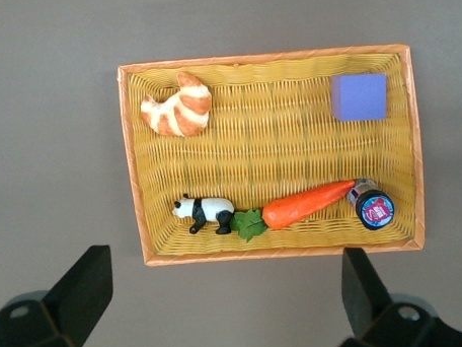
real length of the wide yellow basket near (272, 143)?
0.397 metres
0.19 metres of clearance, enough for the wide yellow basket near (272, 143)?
no
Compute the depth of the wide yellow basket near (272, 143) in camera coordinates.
0.593 metres
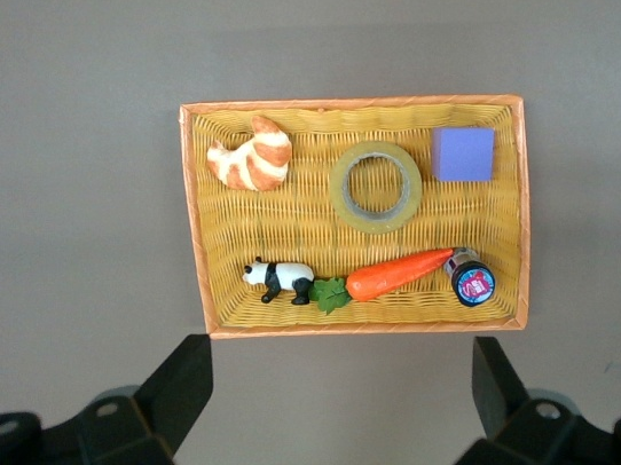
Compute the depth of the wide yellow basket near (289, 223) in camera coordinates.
0.585 metres
